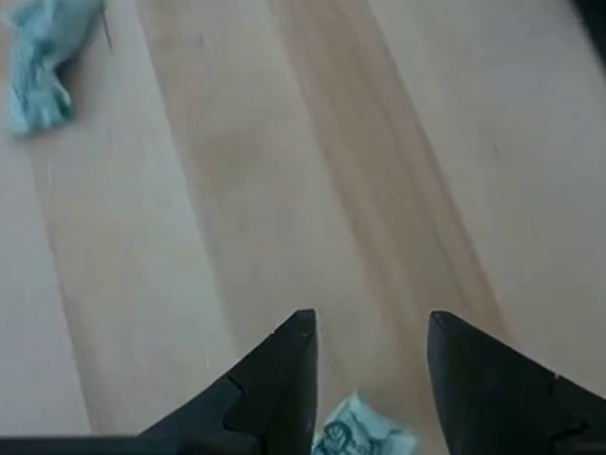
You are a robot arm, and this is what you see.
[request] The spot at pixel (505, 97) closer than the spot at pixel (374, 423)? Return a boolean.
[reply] false
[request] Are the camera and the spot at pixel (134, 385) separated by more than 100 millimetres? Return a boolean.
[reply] true
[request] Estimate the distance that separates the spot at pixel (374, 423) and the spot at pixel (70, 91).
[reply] Somewhere around 141 millimetres.
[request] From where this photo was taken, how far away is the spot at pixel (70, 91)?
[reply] It's about 169 millimetres away.
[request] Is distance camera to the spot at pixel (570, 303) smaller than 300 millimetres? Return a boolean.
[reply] true
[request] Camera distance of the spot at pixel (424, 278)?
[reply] Looks like 148 millimetres.
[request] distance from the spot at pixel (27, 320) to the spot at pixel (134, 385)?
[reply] It's about 39 millimetres.
